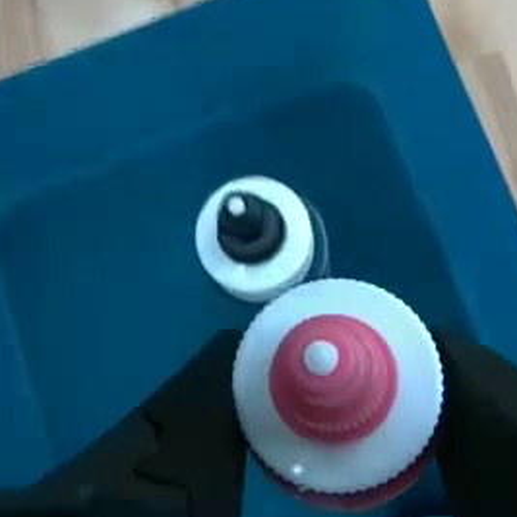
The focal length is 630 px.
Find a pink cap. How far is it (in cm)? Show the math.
Pixel: (335, 366)
Edges: (333, 316), (333, 442)
Size in the image = 442 - 316 = 126 px
Real size ≈ 1.6 cm
Distance = focal length × real size / size in the image = 630 × 1.6 / 126 = 8.0 cm
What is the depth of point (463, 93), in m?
0.17
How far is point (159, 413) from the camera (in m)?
0.07
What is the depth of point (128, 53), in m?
0.19
